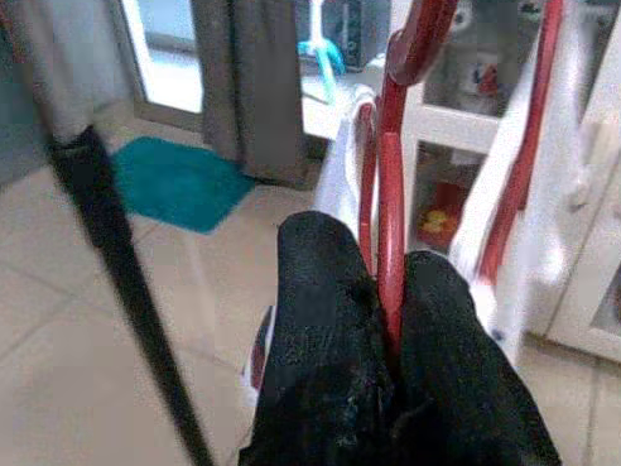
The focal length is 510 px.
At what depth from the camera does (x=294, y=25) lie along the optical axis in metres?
1.060

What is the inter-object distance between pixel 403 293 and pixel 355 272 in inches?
0.45

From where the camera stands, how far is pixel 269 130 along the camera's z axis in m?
1.205

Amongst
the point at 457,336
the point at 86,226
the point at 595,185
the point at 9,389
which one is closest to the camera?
the point at 457,336

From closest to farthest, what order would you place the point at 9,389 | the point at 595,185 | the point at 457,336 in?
the point at 457,336
the point at 595,185
the point at 9,389

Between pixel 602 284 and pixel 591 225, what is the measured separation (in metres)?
0.118

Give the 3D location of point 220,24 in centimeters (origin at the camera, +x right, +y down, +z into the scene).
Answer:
(-19.4, -45.1, 109.4)

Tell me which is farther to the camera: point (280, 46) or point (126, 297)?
point (280, 46)

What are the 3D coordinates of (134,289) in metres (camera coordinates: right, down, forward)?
(-0.111, 0.036, 0.329)

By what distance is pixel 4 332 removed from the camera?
3.468 feet

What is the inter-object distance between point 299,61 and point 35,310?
0.767 meters

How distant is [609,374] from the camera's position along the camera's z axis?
2.959ft

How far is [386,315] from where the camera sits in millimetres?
71

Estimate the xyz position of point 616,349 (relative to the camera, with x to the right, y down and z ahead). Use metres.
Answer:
(0.535, 0.203, 0.859)

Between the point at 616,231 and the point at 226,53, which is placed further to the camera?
the point at 226,53

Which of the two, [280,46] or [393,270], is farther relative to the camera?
[280,46]

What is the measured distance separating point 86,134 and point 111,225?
0.057 metres

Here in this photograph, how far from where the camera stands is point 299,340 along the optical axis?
66 millimetres

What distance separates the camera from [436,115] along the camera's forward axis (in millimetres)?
769

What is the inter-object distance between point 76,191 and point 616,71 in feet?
2.083

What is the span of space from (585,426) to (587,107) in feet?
1.762

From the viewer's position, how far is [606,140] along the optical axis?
25.72 inches

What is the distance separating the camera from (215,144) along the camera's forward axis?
4.148 feet
